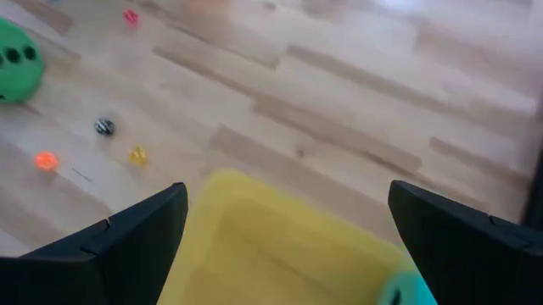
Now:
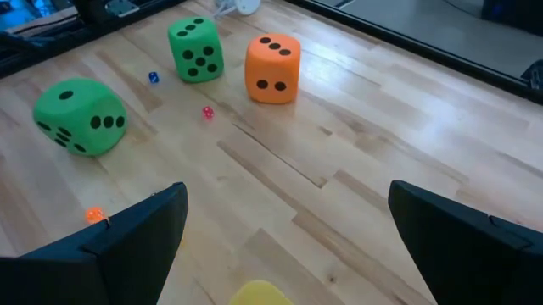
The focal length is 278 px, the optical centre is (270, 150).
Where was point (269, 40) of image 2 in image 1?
out of view
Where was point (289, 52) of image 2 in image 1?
out of view
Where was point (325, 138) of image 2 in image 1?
[270, 13]
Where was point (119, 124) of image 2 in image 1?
[30, 57]
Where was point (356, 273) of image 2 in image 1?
[324, 141]
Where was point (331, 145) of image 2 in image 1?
[277, 19]
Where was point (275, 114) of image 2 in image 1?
[208, 0]
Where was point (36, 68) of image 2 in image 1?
out of view
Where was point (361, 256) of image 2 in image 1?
[326, 124]
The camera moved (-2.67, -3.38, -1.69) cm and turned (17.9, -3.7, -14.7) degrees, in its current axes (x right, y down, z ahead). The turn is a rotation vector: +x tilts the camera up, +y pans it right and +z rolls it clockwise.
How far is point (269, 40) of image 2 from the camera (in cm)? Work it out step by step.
Match in image 1: out of view, so can't triangulate
Estimated depth ≈ 42.0 cm
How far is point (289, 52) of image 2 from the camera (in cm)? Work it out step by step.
Match in image 1: out of view, so can't triangulate
Estimated depth ≈ 39.9 cm
